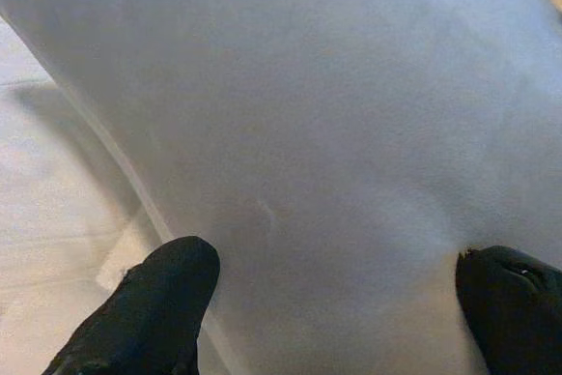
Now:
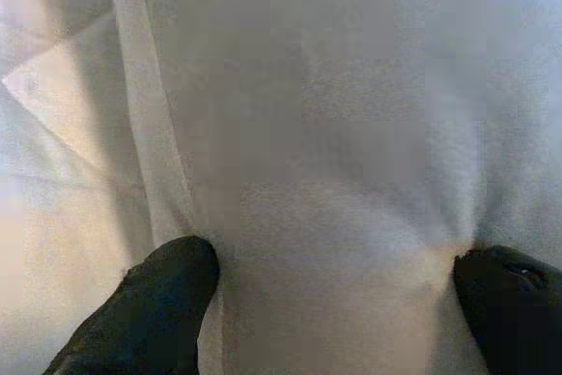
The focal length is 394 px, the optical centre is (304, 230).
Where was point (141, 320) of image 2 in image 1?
on the gripper
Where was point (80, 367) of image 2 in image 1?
on the gripper
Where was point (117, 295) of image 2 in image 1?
on the gripper
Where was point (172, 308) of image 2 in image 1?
on the gripper
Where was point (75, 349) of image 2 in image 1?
on the gripper
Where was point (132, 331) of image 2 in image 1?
on the gripper
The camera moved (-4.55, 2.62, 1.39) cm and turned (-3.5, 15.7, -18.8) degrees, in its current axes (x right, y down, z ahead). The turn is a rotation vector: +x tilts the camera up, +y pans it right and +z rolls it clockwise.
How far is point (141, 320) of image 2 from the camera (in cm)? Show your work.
In image 1: it moves with the camera, so can't triangulate
Estimated depth ≈ 6.5 cm
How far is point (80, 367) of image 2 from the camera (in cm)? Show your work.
In image 1: it moves with the camera, so can't triangulate
Estimated depth ≈ 5.6 cm
